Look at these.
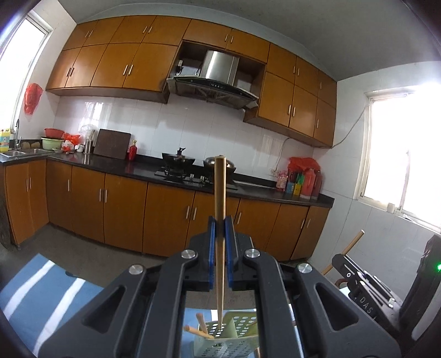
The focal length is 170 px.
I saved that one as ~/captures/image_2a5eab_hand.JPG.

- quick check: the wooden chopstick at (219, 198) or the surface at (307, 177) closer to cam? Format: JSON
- {"value": "wooden chopstick at (219, 198)"}
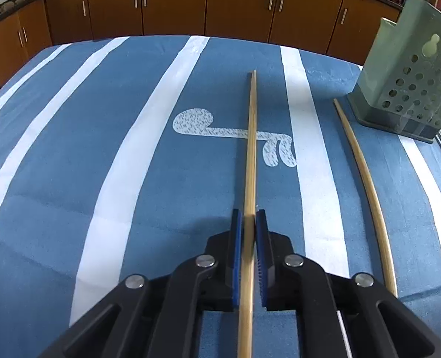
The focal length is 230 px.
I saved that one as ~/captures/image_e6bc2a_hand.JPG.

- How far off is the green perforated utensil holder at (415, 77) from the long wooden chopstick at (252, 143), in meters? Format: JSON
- {"value_m": 0.17}
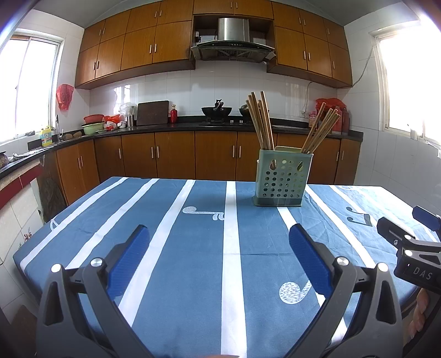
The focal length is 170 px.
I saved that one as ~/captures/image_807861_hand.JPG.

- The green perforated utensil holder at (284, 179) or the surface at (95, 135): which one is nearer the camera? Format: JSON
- {"value": "green perforated utensil holder at (284, 179)"}
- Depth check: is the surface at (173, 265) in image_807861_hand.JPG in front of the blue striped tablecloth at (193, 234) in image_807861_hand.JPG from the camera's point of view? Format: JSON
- {"value": true}
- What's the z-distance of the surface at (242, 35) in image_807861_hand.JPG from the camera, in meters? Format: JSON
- {"value_m": 1.35}
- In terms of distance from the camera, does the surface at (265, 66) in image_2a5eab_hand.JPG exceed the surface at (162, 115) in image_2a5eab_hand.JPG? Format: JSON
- {"value": false}
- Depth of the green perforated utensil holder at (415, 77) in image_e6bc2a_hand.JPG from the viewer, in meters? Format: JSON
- {"value_m": 0.13}
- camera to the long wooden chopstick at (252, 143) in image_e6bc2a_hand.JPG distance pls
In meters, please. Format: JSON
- {"value_m": 0.17}
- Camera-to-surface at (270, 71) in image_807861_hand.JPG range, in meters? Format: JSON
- {"value_m": 1.73}
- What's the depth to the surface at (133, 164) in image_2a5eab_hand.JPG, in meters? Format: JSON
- {"value_m": 1.49}
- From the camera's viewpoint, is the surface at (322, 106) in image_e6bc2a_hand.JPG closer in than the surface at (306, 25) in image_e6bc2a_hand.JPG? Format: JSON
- {"value": true}
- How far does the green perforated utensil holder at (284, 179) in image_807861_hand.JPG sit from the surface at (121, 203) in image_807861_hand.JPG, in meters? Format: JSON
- {"value_m": 0.43}
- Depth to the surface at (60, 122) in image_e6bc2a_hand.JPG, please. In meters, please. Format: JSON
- {"value_m": 0.18}
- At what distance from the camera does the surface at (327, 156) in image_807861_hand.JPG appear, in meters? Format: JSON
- {"value_m": 1.56}
